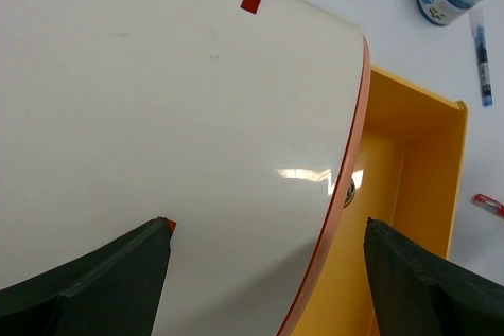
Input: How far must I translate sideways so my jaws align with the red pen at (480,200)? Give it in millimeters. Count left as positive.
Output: -250
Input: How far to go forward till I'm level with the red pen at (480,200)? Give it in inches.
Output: 8.6
